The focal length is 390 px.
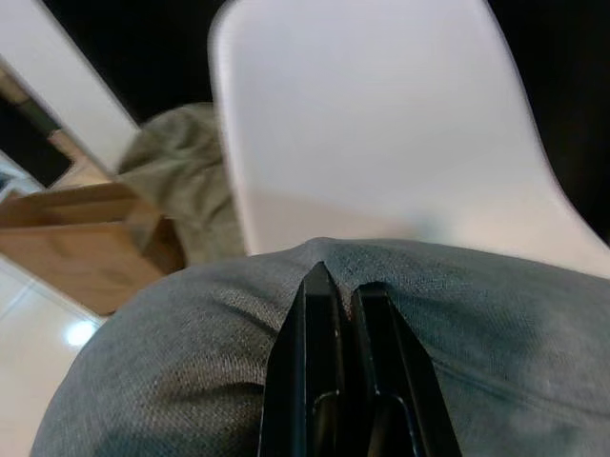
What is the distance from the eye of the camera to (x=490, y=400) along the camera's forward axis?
102mm

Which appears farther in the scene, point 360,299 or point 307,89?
point 307,89

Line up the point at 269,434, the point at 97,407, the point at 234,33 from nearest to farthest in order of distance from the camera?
the point at 269,434
the point at 97,407
the point at 234,33

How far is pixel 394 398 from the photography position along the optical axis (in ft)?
0.215

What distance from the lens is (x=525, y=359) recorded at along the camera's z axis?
104 millimetres

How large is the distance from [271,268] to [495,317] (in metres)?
0.066

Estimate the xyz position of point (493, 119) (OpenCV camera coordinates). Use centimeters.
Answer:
(20.4, -11.2, 40.9)

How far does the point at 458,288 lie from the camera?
106mm

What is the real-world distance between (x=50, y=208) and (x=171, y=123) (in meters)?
0.528

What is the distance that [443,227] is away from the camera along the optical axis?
1.561 ft

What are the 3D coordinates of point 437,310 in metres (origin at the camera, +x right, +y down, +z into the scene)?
(0.037, 0.024, 0.104)

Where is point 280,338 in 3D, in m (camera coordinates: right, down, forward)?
(-0.004, 0.024, 0.079)

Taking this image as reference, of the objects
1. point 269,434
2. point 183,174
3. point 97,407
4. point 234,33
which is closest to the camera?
point 269,434

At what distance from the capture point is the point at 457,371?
3.99 inches

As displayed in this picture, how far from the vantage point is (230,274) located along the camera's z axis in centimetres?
12.2

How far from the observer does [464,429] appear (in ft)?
0.325

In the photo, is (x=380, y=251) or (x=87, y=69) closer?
(x=380, y=251)

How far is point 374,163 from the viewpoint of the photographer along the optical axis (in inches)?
17.12

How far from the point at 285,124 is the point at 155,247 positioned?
0.533 meters

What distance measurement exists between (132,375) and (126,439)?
14 millimetres

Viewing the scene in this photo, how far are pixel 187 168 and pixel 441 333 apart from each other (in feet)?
1.686

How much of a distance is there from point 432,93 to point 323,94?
0.375 feet

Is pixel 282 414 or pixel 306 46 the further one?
pixel 306 46
